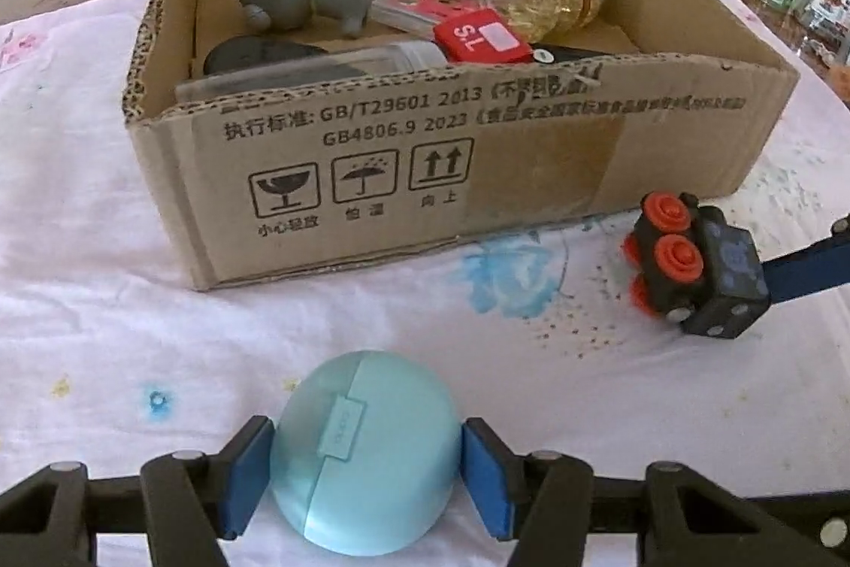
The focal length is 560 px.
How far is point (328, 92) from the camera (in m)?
0.134
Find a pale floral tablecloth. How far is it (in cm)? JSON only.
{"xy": [0, 259], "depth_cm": 19.1}
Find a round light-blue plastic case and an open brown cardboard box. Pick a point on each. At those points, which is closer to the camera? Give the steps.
Round light-blue plastic case: pixel (364, 454), depth ≈ 13.3 cm
Open brown cardboard box: pixel (451, 168), depth ≈ 16.9 cm
Depths: 13.3 < 16.9
Closer to the camera: round light-blue plastic case
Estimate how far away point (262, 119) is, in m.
0.135
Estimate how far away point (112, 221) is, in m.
0.206
